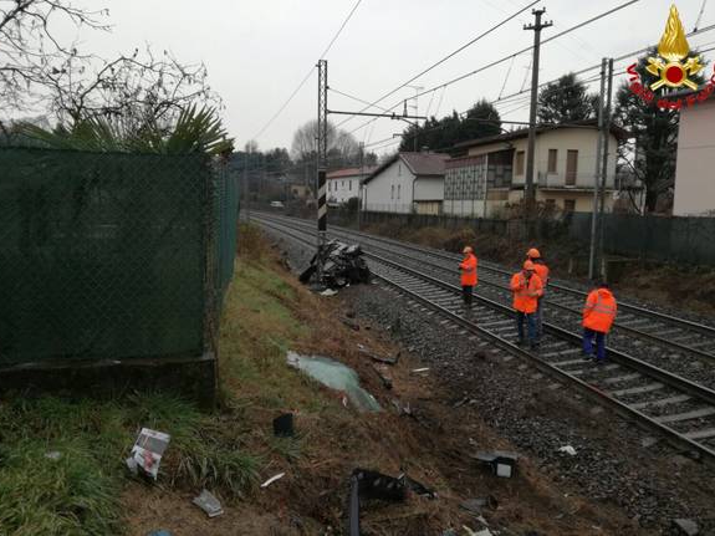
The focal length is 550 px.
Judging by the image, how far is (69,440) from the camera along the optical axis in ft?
11.9

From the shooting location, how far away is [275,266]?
17390 millimetres

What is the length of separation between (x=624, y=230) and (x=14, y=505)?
21.0m

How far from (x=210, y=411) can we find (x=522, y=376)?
5562 millimetres

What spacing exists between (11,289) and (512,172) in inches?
1577

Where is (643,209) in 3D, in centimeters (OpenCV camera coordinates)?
(2157, -441, 4172)

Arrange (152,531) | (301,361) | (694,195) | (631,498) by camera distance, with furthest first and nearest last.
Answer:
(694,195)
(301,361)
(631,498)
(152,531)

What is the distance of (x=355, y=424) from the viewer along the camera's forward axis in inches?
196

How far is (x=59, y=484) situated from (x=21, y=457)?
1.46 ft

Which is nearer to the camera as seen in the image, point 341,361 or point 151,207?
point 151,207

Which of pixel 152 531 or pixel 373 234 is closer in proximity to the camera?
pixel 152 531

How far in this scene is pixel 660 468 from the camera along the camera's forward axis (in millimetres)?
5760

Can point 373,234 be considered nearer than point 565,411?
No

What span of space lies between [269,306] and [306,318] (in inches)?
33.3

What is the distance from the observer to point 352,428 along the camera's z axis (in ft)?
15.9

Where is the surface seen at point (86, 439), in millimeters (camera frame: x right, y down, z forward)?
(-1785, 1130, 3662)

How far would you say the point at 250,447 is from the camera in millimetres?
4071

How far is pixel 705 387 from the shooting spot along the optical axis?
7793 mm

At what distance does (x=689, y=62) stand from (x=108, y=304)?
19426 millimetres

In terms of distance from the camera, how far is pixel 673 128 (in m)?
39.2

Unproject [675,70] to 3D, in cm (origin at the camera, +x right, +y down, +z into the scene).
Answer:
(1002, -623, 1741)

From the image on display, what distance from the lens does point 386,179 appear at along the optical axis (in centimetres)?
6002

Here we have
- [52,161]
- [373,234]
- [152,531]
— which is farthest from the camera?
[373,234]
